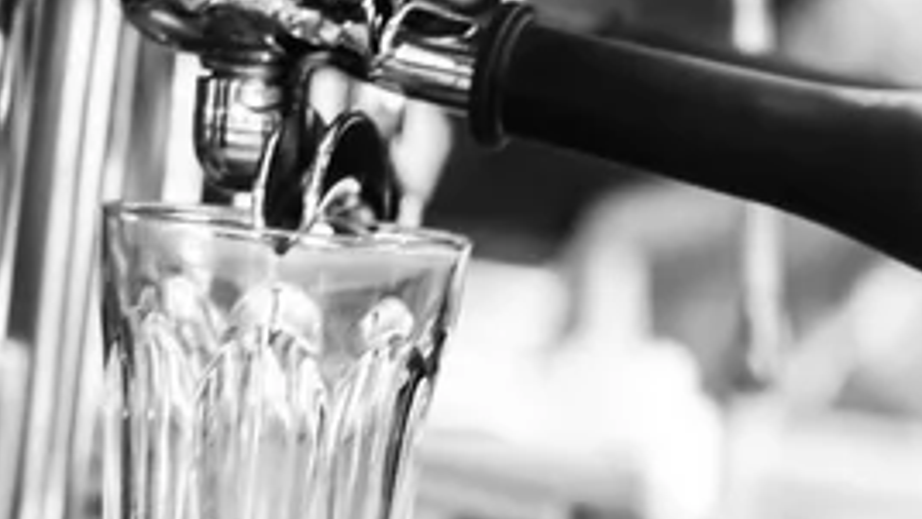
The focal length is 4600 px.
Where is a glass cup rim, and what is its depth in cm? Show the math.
Position in the image: (287, 238)
Edge pixels: (101, 211), (469, 249)
Size in pixels = √((469 − 101)² + (249 − 211)²) = 370 px
Real size ≈ 6.7 cm
Distance from the camera = focal length × real size ÷ size in pixels = 4600 × 6.7 ÷ 370 = 83.3 cm
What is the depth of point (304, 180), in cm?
84.5
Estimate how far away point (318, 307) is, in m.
0.83
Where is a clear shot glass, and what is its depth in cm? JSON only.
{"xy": [263, 438], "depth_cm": 82.5}
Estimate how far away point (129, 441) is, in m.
0.83
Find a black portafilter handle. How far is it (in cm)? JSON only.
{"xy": [823, 149], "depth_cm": 81.4}
